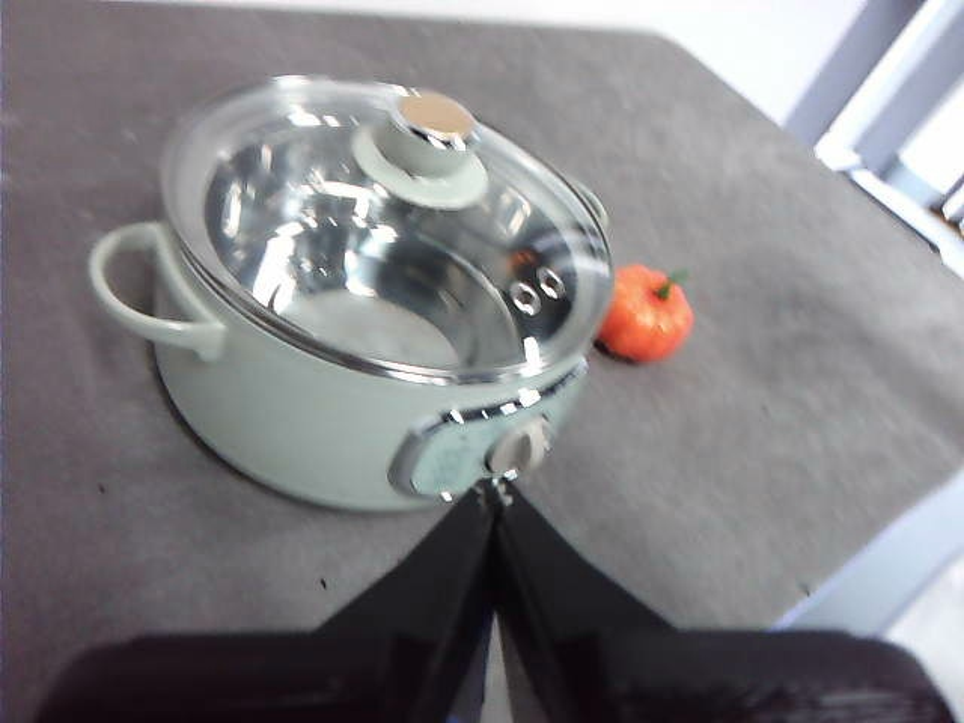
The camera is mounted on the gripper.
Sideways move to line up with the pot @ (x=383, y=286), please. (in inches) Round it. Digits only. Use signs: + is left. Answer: 3
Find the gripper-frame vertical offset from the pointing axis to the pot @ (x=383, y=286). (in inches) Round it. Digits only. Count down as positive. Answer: 2
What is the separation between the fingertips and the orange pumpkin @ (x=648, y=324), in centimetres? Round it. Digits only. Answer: 41
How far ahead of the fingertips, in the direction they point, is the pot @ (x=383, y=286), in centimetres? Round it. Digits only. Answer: 37
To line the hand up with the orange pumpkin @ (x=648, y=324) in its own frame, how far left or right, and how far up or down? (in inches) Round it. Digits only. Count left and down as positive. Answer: (-5, 3)
